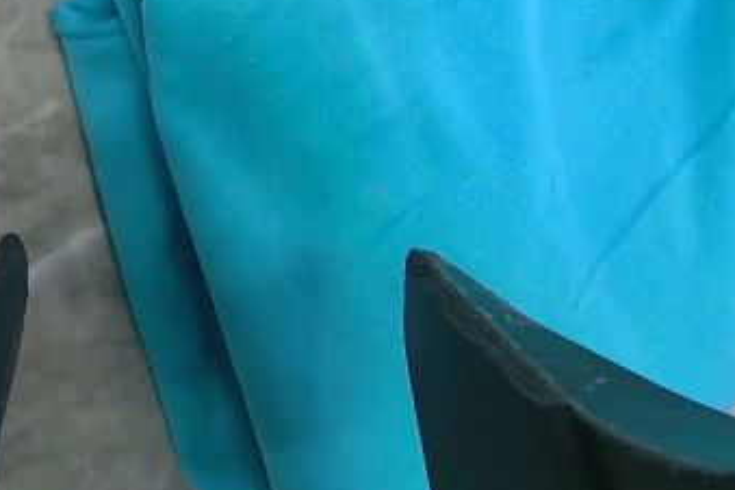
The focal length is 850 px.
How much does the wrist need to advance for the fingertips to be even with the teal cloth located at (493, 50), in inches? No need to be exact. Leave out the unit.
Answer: 3
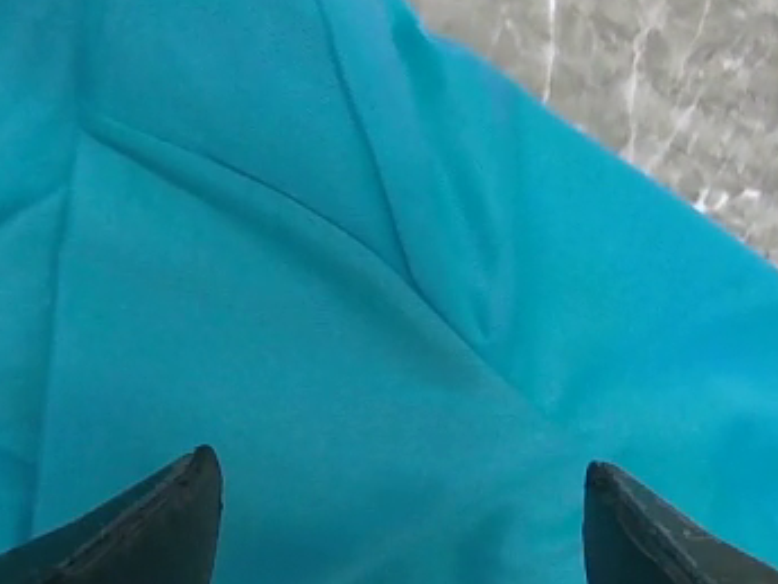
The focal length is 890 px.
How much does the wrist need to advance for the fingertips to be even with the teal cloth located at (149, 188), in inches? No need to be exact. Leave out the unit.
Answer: 3
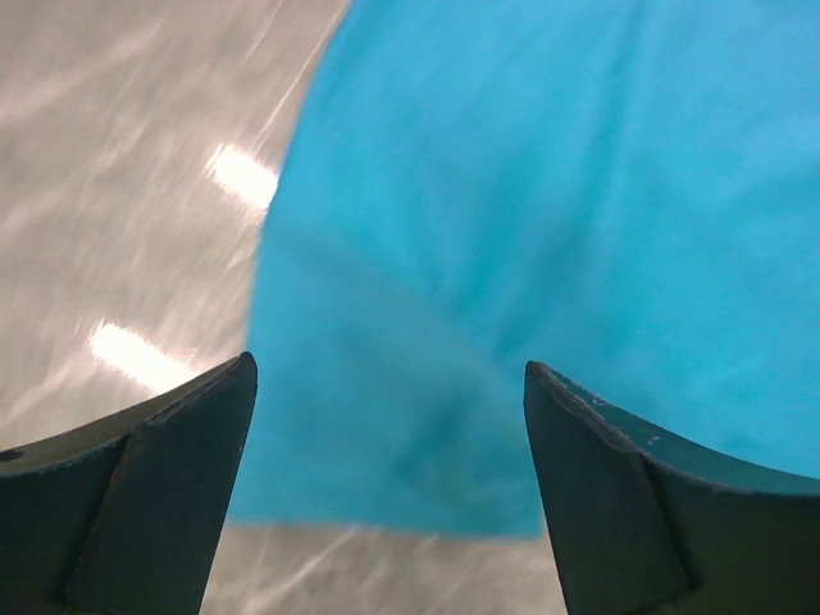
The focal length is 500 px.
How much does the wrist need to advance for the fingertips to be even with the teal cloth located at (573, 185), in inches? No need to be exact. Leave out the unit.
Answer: 5
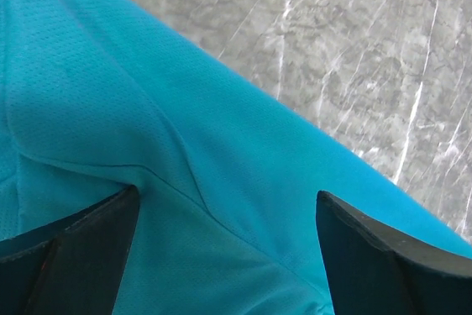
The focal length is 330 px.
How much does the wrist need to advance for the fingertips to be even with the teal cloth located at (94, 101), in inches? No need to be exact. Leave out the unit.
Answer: 1
